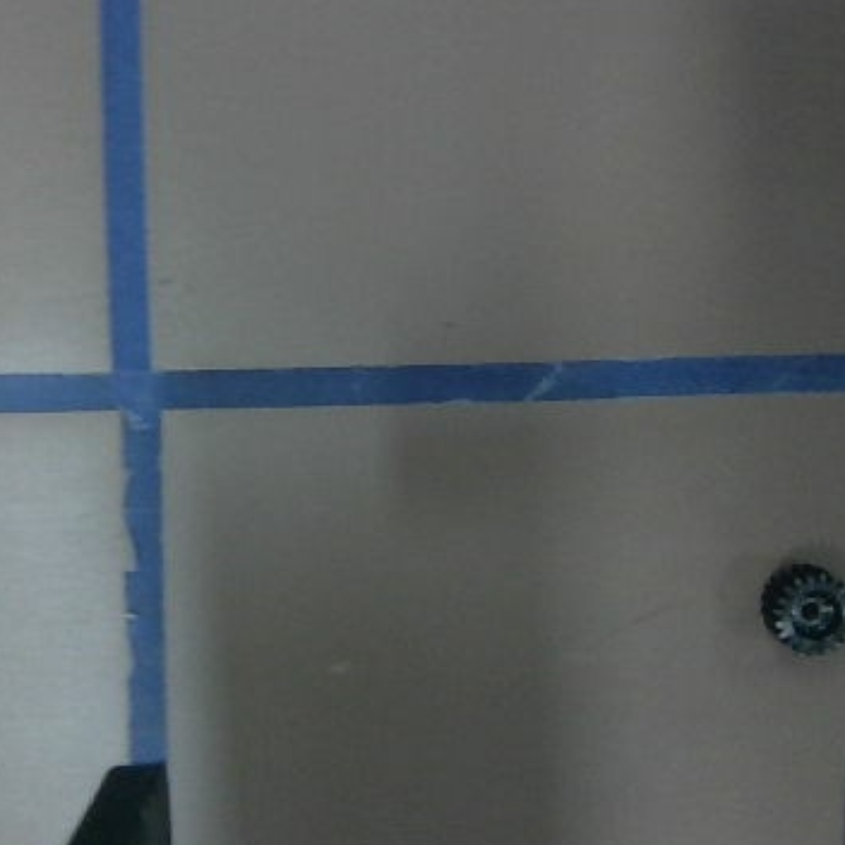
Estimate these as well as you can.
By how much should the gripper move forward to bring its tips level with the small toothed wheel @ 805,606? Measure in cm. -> 12.9 cm
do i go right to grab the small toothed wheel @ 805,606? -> yes
